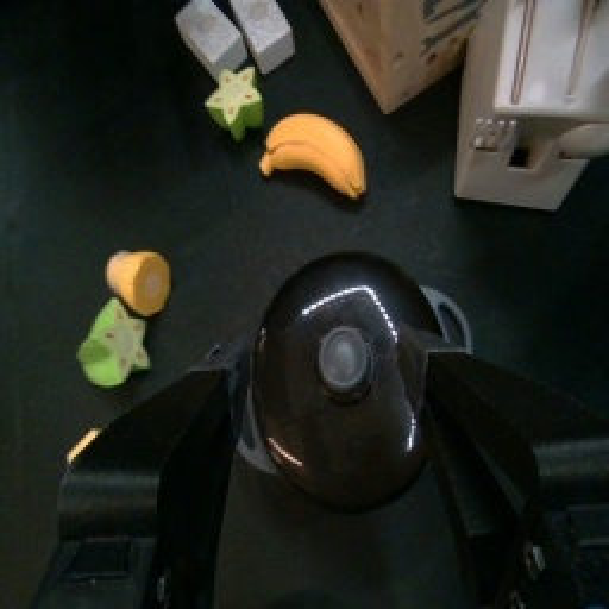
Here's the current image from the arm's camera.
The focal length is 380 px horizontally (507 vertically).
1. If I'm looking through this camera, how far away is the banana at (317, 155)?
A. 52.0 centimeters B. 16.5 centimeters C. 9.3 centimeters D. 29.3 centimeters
D.
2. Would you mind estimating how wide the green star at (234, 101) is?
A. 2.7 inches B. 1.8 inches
B.
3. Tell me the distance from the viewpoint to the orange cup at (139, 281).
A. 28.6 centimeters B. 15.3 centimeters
A.
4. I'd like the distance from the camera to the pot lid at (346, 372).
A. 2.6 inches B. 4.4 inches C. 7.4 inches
C.
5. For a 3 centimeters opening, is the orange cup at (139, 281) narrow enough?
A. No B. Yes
A.
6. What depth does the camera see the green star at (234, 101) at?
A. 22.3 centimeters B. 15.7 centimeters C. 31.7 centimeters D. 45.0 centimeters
C.
